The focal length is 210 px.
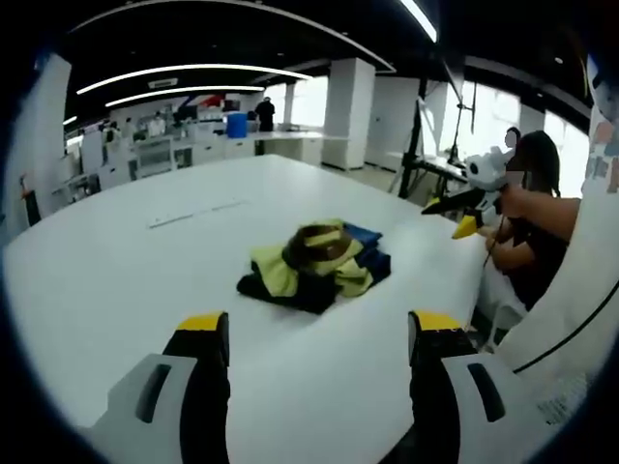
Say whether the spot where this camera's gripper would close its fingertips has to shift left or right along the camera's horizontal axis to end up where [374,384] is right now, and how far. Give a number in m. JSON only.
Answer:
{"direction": "right", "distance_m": 0.062}

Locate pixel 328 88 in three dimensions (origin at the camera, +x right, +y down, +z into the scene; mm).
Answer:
(230, -3076, 3742)

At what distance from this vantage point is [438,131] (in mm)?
3439

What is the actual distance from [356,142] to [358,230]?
4.137m

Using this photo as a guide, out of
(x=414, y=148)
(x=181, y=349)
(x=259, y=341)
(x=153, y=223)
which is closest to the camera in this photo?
(x=181, y=349)

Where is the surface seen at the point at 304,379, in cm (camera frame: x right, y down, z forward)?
(-1.4, 15.2, 16.6)

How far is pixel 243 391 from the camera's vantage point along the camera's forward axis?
0.146 meters

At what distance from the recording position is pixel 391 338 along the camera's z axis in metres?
0.214

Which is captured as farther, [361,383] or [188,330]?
[361,383]

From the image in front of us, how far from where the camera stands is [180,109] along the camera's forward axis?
13.516 feet

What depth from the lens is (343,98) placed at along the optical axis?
141.40 inches

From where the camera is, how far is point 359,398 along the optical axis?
0.147 meters

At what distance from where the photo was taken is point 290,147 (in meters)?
2.992

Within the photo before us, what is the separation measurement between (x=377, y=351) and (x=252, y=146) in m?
2.561

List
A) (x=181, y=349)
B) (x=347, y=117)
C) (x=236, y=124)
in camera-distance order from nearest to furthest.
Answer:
(x=181, y=349) < (x=236, y=124) < (x=347, y=117)

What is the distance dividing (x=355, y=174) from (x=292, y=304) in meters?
3.977

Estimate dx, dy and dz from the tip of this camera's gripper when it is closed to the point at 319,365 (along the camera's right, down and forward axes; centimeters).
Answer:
(0.4, 9.4, 5.7)

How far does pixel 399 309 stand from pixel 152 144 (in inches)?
95.40

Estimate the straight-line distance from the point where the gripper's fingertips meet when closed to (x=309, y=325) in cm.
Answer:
12.5

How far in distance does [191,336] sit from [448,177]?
83.1 cm

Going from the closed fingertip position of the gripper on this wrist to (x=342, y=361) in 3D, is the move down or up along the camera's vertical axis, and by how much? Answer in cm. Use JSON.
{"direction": "down", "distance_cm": 9.3}

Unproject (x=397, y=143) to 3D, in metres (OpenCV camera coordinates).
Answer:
(1.810, -1.948, 4.165)

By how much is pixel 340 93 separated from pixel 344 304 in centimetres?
444.6

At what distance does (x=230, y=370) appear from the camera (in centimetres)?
16.4

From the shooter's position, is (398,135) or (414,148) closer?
(414,148)

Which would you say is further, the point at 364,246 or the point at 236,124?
the point at 236,124

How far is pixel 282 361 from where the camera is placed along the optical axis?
0.183 meters
